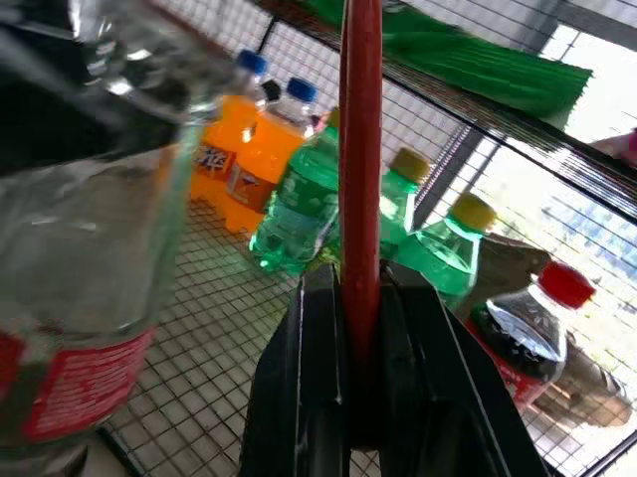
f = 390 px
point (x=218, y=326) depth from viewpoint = 27.9 cm
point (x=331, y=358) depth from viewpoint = 6.1 cm
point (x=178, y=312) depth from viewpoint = 27.1 cm
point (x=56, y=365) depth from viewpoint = 10.7 cm
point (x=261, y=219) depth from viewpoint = 38.4 cm
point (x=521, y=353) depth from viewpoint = 22.9 cm
